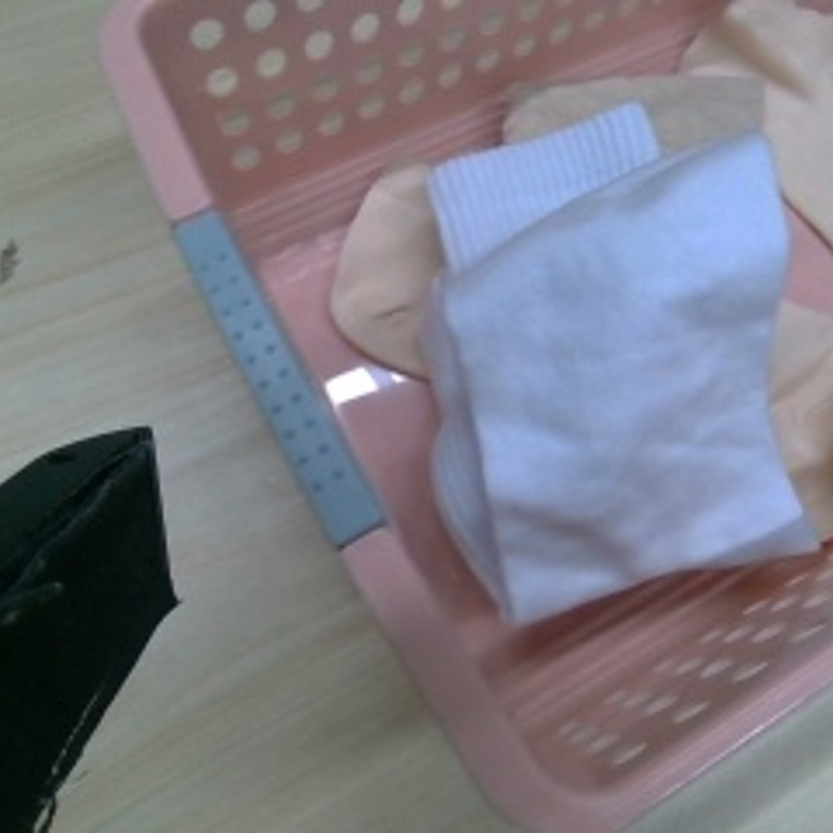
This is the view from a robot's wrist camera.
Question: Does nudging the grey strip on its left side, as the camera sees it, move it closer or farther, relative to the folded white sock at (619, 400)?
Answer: closer

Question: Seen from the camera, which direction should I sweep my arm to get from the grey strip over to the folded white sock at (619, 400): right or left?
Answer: right

